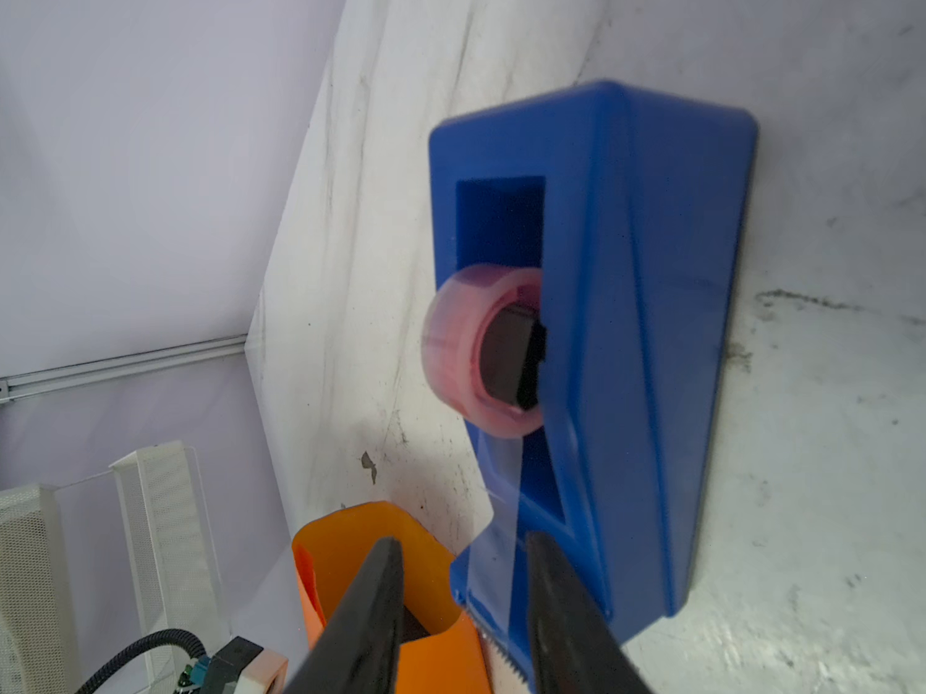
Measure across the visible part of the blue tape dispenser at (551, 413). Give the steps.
Actual size ≈ 13.9 cm
Edges: (514, 664), (602, 81)
Size in the image = √((602 − 514)² + (664 − 81)²) = 590 px
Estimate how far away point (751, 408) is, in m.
0.12
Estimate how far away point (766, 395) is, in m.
0.12
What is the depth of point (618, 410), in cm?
9.6
